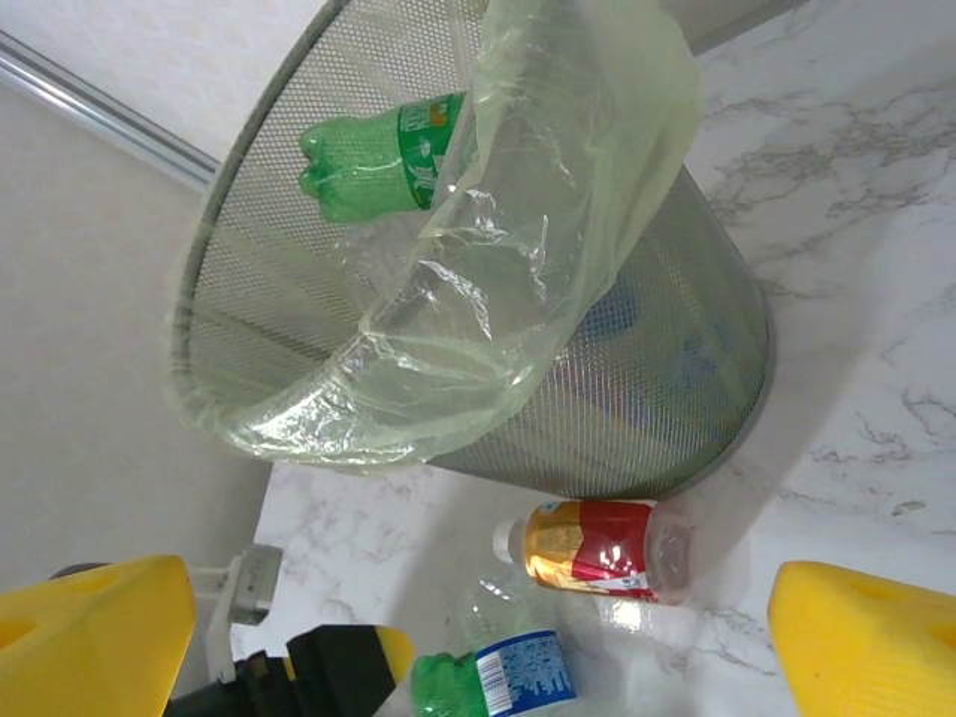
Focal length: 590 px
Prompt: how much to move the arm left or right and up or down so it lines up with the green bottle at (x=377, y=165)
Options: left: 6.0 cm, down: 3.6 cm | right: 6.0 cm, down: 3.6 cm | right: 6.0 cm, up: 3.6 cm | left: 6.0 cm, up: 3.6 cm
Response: left: 6.0 cm, up: 3.6 cm

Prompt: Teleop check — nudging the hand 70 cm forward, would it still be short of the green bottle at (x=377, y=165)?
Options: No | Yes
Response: No

